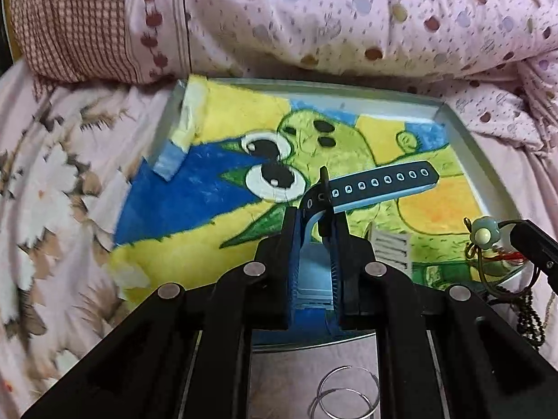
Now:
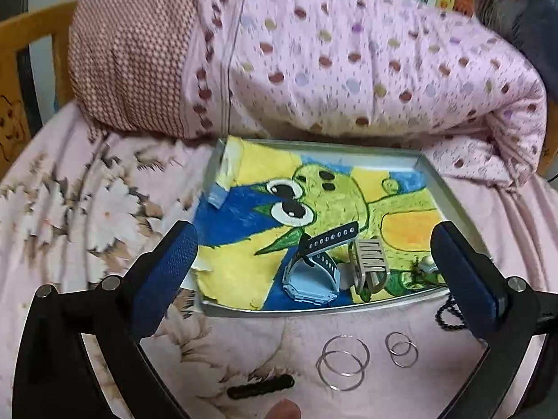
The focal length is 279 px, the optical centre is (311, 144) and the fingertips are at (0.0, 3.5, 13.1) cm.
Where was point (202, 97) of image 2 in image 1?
[150, 25]
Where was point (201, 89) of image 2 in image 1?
[148, 14]
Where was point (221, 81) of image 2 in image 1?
out of view
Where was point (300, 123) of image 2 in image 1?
[288, 55]
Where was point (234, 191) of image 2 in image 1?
[195, 151]
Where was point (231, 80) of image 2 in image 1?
out of view
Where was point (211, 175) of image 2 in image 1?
[164, 130]
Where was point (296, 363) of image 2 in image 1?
[280, 410]
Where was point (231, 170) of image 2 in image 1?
[193, 122]
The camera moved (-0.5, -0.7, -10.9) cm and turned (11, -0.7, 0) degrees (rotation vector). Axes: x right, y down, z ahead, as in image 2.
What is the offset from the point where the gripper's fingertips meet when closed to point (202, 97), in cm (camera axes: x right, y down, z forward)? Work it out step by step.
In image 1: (150, 25)
Lens distortion: too large to triangulate
Depth by eye ≈ 33.8 cm
Right of the camera ≈ -14.2 cm
Down from the camera ≈ -6.0 cm
From the fingertips = (right, down, depth) − fingertips = (-14.2, -6.0, 33.8) − (0.0, 3.5, 13.1) = (-14.2, -9.5, 20.7) cm
Between the fingers? no
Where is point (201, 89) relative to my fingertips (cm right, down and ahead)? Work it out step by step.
In image 1: (148, 14)
Lens distortion: too large to triangulate
Depth by eye ≈ 33.4 cm
Right of the camera ≈ -14.2 cm
Down from the camera ≈ -7.1 cm
From the fingertips = (right, down, depth) − fingertips = (-14.2, -7.1, 33.4) − (0.0, 3.5, 13.1) = (-14.2, -10.6, 20.3) cm
Between the fingers? no
